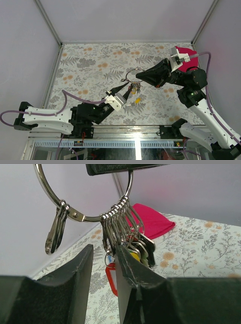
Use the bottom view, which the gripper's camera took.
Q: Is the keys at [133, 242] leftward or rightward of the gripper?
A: right
